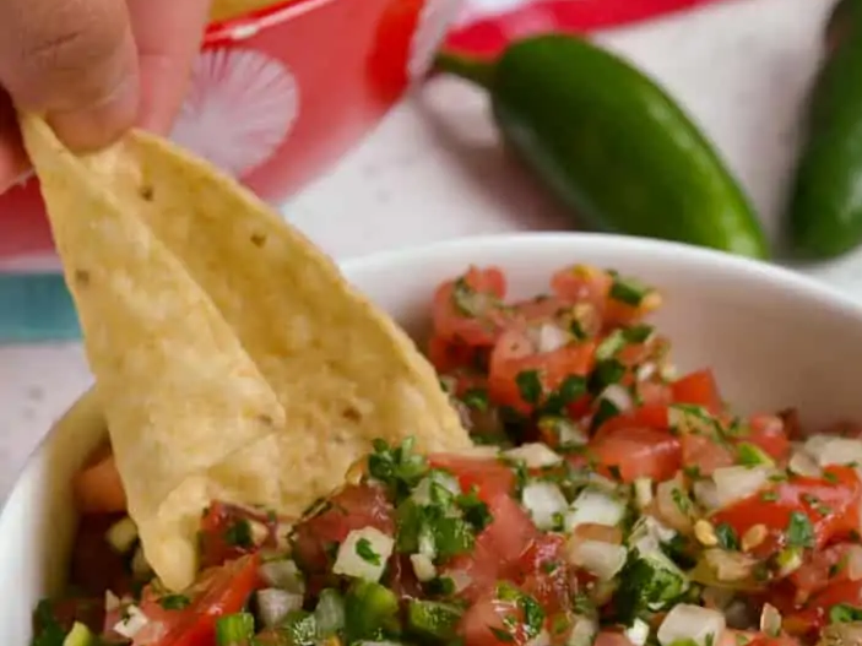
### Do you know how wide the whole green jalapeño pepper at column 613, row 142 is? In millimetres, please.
My estimate is 26 millimetres.

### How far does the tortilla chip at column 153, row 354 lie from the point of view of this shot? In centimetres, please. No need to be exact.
The camera is 37 centimetres from the tortilla chip at column 153, row 354.

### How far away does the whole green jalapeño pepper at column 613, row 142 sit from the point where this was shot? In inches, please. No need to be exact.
About 19 inches.

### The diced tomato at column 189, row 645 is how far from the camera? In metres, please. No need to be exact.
Roughly 0.35 metres from the viewpoint.

